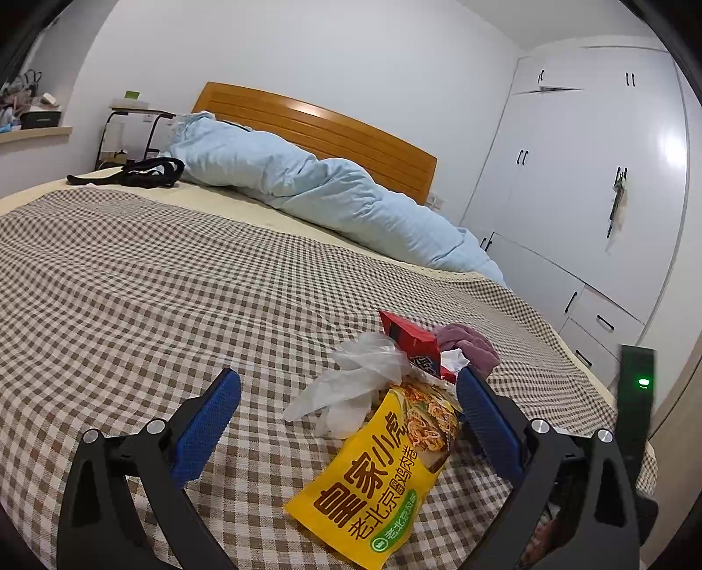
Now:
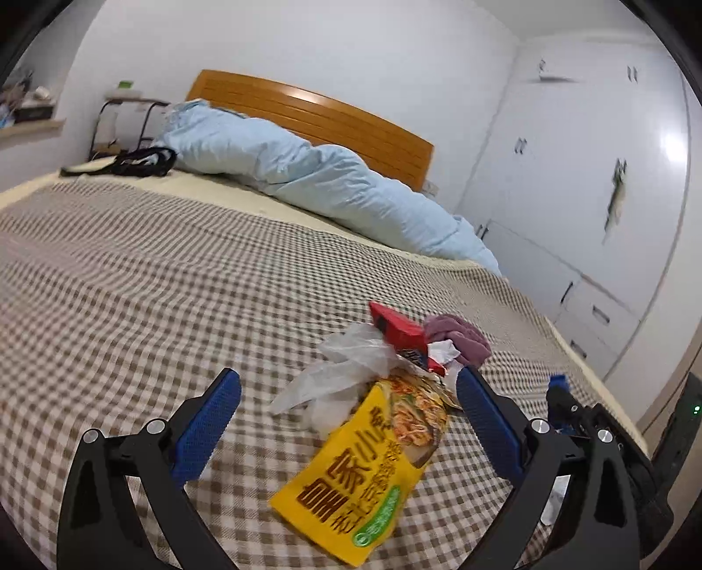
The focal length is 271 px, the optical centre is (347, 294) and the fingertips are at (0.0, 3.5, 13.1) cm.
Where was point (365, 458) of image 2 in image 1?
[382, 462]
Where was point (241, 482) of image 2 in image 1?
[256, 489]
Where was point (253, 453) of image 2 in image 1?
[267, 460]
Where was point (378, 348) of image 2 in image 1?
[391, 355]
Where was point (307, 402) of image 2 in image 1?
[321, 409]
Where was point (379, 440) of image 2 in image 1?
[395, 445]
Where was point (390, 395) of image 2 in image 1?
[403, 401]
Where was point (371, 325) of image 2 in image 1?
[382, 334]
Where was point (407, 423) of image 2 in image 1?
[421, 429]
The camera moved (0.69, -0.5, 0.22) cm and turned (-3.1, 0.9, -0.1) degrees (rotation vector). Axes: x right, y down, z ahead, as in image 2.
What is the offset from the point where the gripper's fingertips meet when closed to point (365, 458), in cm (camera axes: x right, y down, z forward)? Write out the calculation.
Same point in image 1: (382, 462)
Lens distortion: too large to triangulate
Estimated depth: about 12.7 cm
Right of the camera: about 1.0 cm
Down from the camera: about 8.9 cm
From the fingertips = (right, down, depth) - fingertips = (1.0, 8.9, 12.7) - (0.0, 3.5, 13.1) = (1.0, 5.4, -0.4) cm
Between the fingers? no
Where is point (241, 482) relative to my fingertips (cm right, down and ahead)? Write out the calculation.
Same point in image 1: (256, 489)
Lens distortion: too large to triangulate
Estimated depth: about 11.2 cm
Right of the camera: about -5.7 cm
Down from the camera: about 10.2 cm
From the fingertips = (right, down, depth) - fingertips = (-5.7, 10.2, 11.2) - (0.0, 3.5, 13.1) = (-5.7, 6.7, -1.9) cm
Between the fingers? no
